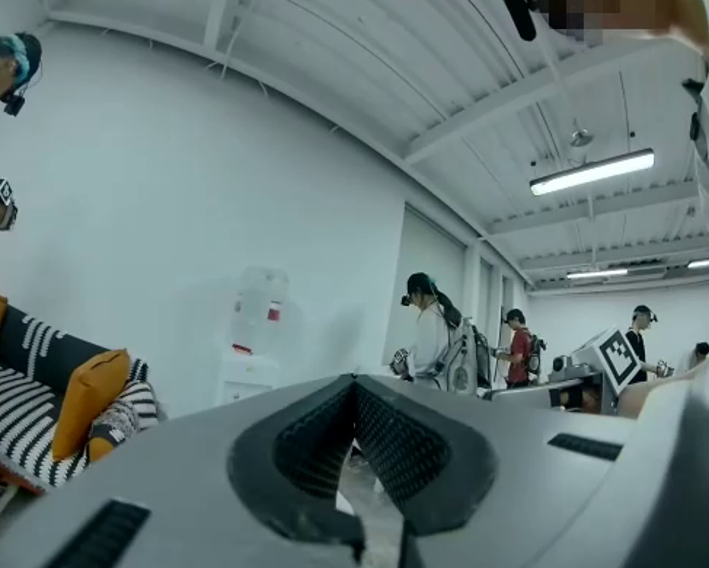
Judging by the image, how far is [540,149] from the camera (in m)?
1.53

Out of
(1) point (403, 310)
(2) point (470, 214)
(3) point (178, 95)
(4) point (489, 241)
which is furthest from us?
(4) point (489, 241)

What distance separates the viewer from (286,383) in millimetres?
1418

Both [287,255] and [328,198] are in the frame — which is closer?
[287,255]

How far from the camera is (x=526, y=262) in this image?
394.4 centimetres

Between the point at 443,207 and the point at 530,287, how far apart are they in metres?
3.99

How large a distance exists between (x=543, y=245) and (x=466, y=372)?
12.279ft

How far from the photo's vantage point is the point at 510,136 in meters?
1.55

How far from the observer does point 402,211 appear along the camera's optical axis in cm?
222.7

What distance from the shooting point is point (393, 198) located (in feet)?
7.11

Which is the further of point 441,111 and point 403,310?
point 403,310

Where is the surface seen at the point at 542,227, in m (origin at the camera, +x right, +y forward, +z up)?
(2.608, 2.446, 0.742)

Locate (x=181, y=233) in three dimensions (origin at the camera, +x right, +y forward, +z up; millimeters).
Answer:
(-1055, 1117, 292)

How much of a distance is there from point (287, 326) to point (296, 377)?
0.37 metres

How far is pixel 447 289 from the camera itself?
2918mm

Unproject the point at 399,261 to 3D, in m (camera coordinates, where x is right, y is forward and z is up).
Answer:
(0.494, 2.368, 0.246)

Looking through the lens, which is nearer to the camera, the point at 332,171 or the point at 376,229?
the point at 332,171

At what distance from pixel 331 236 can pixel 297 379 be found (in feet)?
3.59

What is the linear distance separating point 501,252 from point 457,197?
1675mm

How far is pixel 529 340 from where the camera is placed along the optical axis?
1997 mm

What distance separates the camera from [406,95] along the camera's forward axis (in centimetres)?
146.4

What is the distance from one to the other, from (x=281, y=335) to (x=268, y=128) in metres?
1.59

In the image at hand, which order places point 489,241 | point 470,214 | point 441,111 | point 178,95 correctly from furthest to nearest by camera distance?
point 489,241, point 470,214, point 441,111, point 178,95
